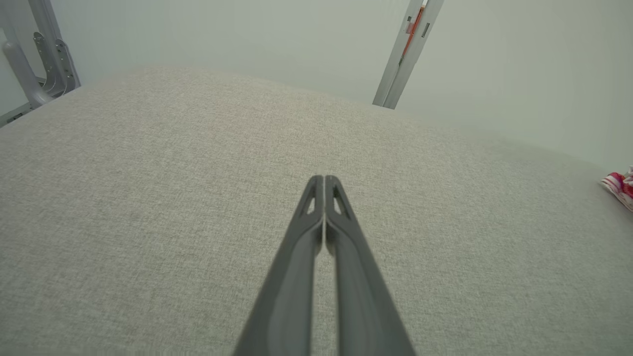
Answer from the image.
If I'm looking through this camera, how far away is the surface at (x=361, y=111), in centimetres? Approx. 40.0 centimetres
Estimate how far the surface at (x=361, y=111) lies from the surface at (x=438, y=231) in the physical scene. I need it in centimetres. Approx. 23.8 centimetres
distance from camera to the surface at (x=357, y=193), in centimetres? Approx. 23.7 centimetres
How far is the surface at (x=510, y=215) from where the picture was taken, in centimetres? Approx. 26.2 centimetres
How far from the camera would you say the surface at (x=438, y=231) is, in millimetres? Approx. 223 millimetres
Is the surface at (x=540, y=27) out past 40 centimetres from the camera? Yes
